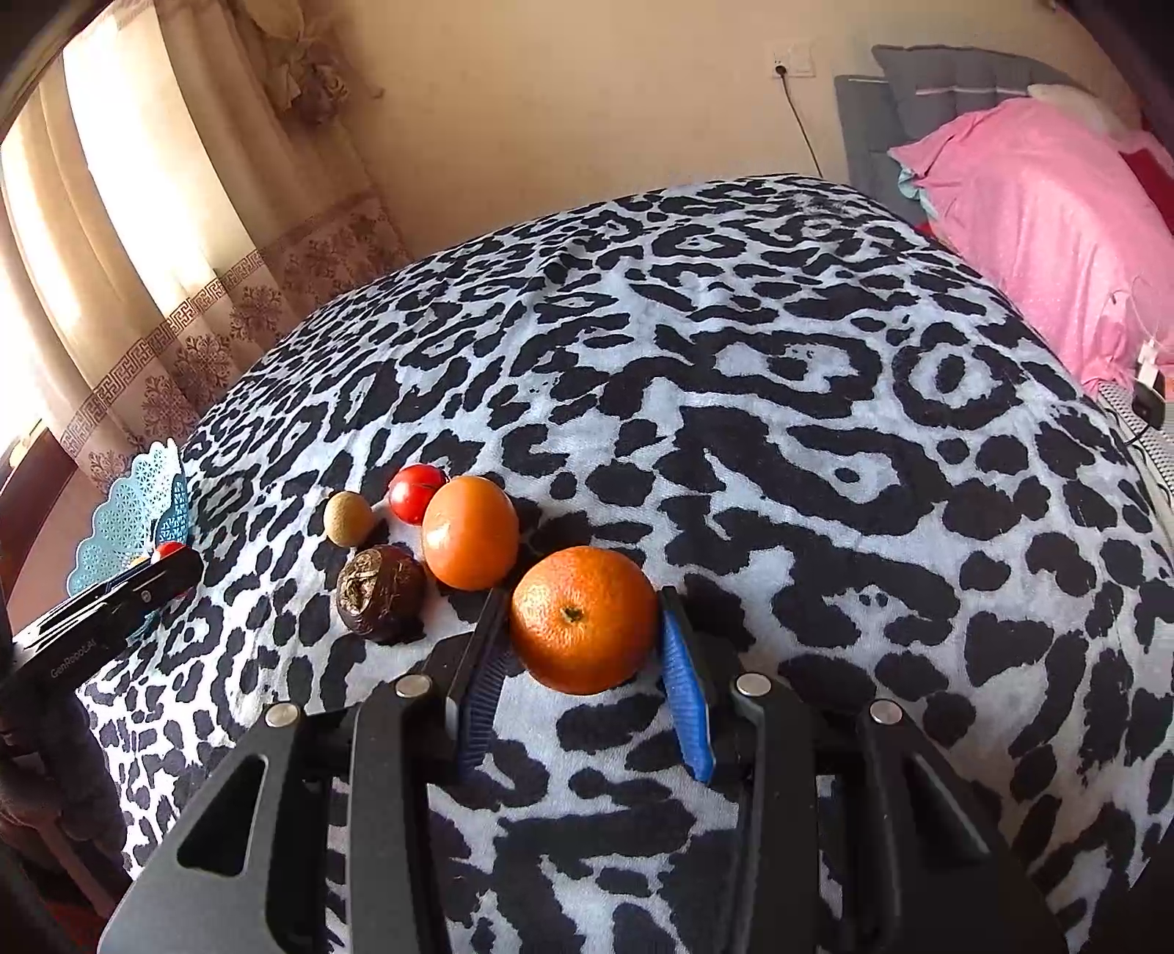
**Hey, how wide's the smooth orange fruit near (585, 614) in inches? Number only.**
1.4

**Let me know the depth of the leopard-print blanket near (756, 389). I need it in inches. Number only.**
7.2

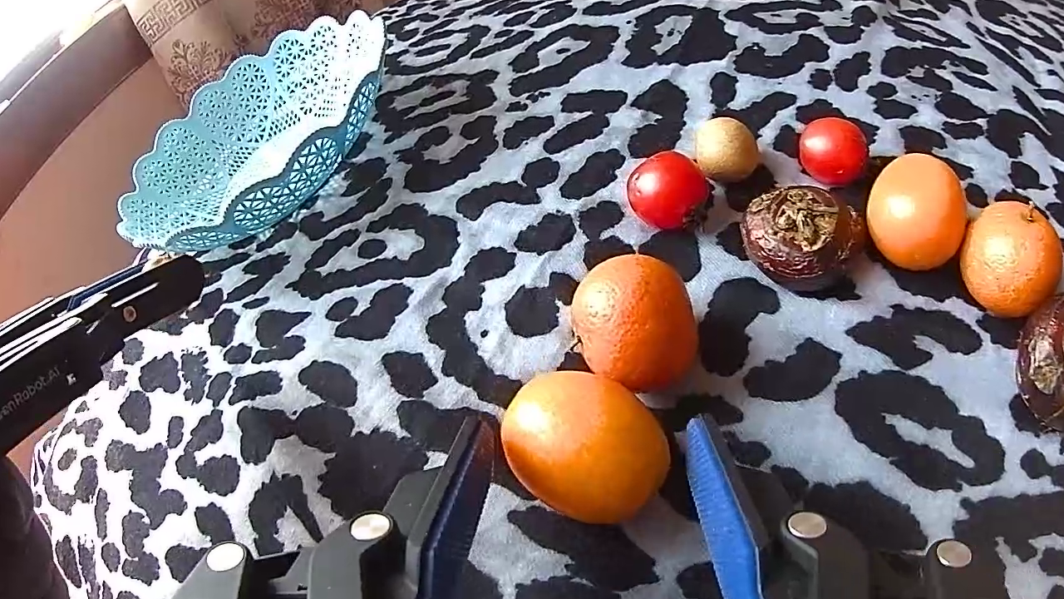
**Hey, how wide's the orange near (582, 440) in inches? Number only.**
1.7

**Let me know the depth of the orange near (582, 440). I need it in inches. Number only.**
4.5

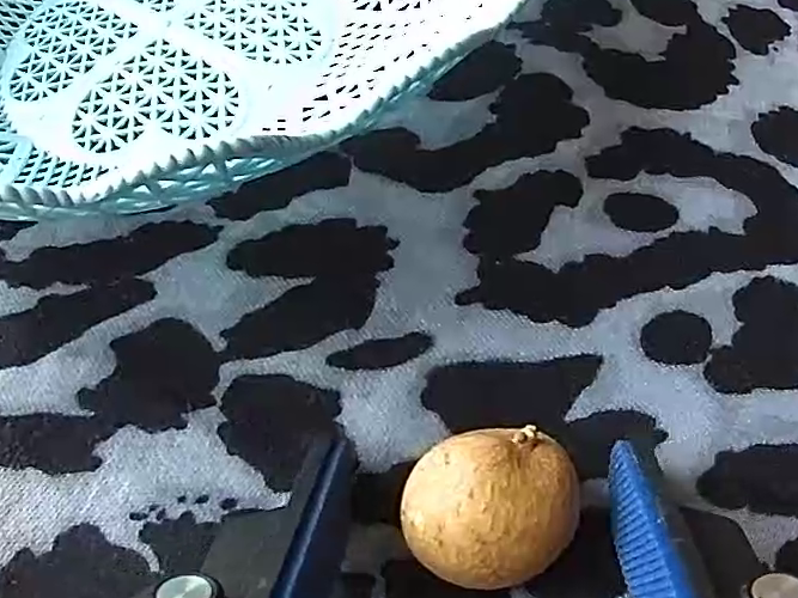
**Hey, how wide's the small tan fruit near (493, 499) in inches? Number only.**
1.1

**Let me know the depth of the small tan fruit near (493, 499). I need it in inches. Number only.**
4.2

